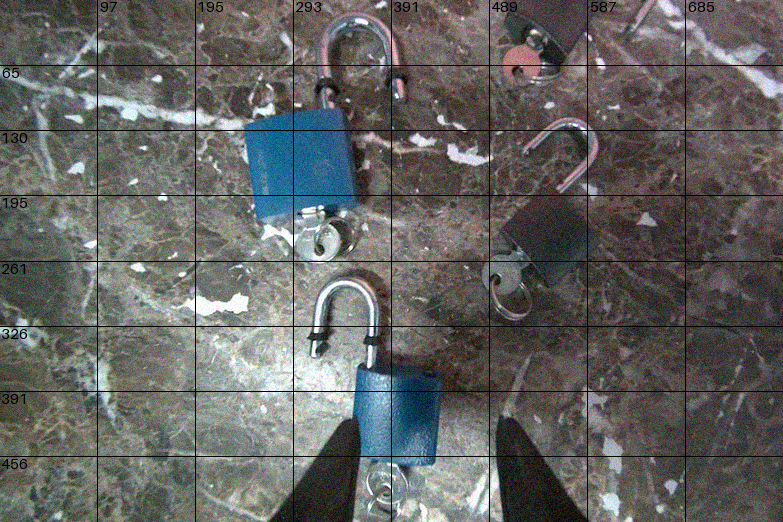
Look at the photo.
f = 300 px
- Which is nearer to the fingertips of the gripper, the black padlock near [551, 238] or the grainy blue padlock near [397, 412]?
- Looks like the grainy blue padlock.
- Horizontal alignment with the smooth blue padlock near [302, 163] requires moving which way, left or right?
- From what I can see, left.
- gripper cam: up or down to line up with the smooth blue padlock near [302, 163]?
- Shift up.
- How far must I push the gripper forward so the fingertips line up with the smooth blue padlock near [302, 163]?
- About 69 millimeters along the axis.
